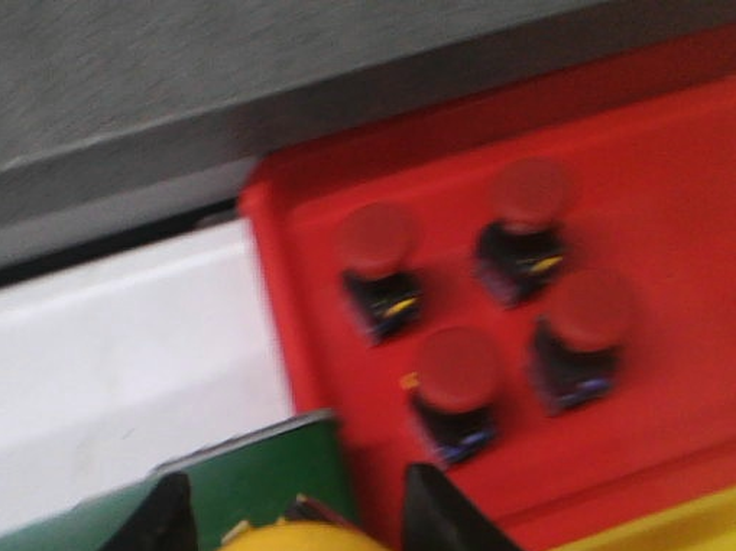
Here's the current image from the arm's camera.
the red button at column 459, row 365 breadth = 33 mm
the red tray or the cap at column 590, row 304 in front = the cap
